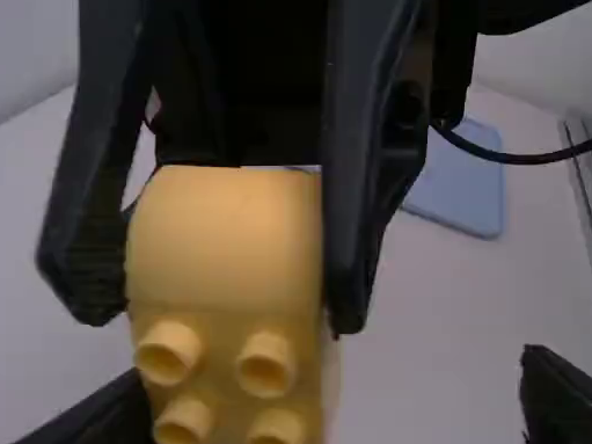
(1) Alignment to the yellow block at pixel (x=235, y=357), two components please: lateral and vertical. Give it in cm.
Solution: Left: 1.8 cm, up: 2.2 cm.
